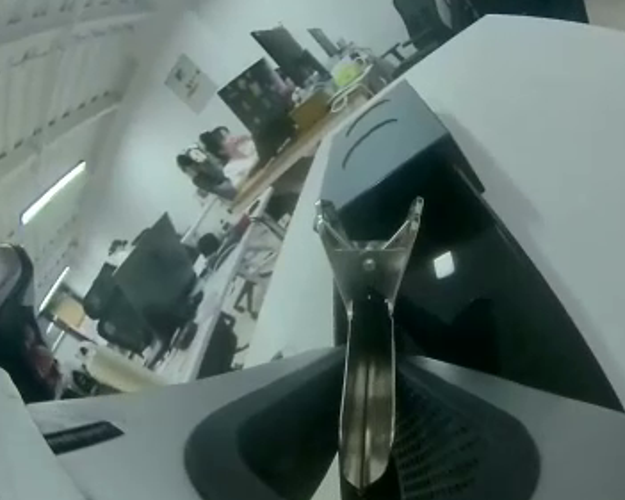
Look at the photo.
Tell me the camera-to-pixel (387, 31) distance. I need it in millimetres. ~2651 millimeters
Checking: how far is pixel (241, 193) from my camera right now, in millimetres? ~1879 millimeters
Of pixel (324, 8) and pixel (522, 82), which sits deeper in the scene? pixel (324, 8)
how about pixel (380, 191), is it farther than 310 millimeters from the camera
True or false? false
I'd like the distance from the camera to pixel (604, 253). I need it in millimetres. ~111 millimeters
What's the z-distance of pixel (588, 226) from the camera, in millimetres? ~126 millimeters
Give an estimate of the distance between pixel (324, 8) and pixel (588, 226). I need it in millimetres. ~3852 millimeters
